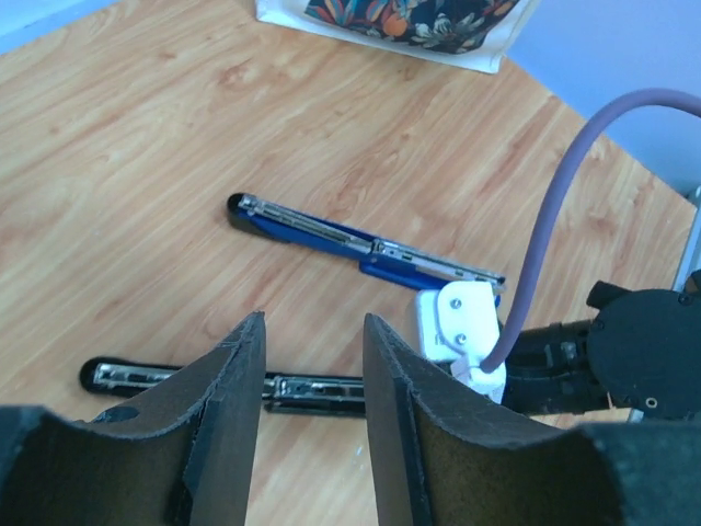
depth order the spot at pixel (363, 250) vs the spot at pixel (267, 431) - farther = The spot at pixel (363, 250).
the spot at pixel (393, 219) camera range = 20.0 inches.
camera range to the spot at pixel (479, 52) = 25.1 inches.
camera depth of the spot at pixel (585, 363) = 11.3 inches.
depth at the spot at pixel (679, 237) = 25.9 inches.
the spot at pixel (549, 30) depth from viewpoint = 27.9 inches.
the spot at pixel (585, 363) → the spot at pixel (363, 250) length = 8.7 inches.
